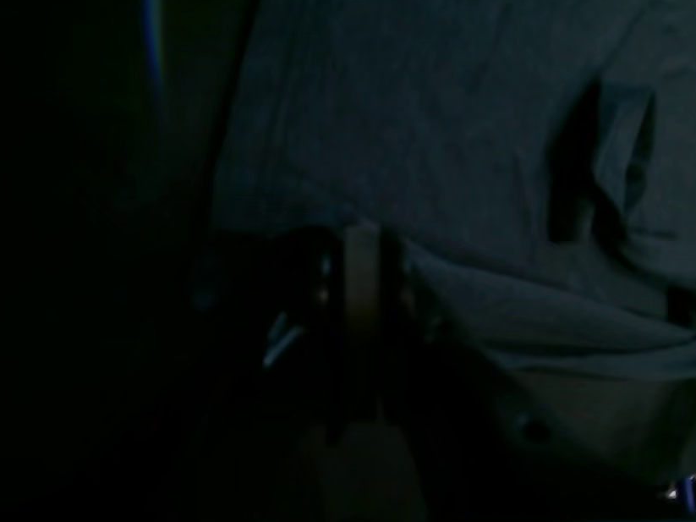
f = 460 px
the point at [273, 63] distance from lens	5.8 inches
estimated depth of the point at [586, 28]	10.2 inches
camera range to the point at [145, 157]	4.9 inches
